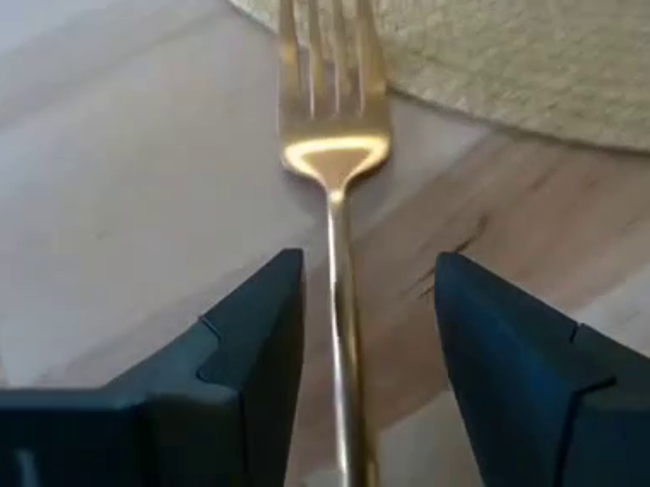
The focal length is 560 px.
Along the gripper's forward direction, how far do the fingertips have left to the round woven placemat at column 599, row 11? I'd say 60 millimetres.
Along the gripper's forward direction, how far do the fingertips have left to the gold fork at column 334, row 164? I'd say 33 millimetres.
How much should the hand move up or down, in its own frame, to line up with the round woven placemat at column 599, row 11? You'd move 48 millimetres up.
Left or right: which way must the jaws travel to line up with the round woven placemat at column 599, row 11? The round woven placemat at column 599, row 11? right.
